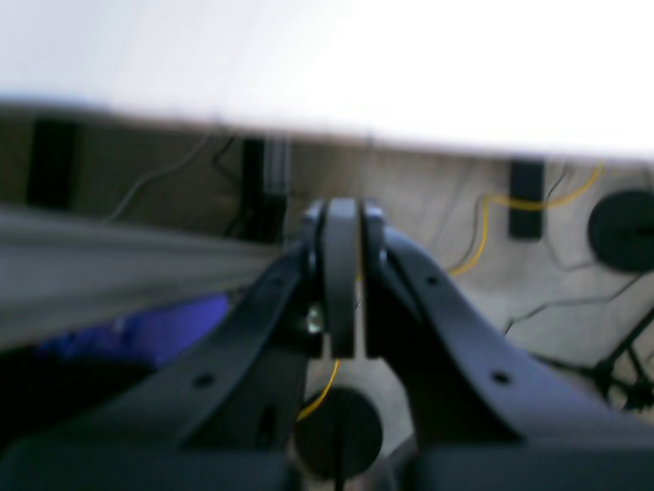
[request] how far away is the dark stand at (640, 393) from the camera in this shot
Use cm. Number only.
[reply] 79.8
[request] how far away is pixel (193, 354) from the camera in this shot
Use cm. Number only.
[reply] 6.5
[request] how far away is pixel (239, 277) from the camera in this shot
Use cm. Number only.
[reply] 52.3
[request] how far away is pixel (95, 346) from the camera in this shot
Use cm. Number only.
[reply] 29.3
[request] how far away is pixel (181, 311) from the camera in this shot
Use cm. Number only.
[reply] 33.3
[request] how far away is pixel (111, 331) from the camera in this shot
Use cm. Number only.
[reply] 29.6
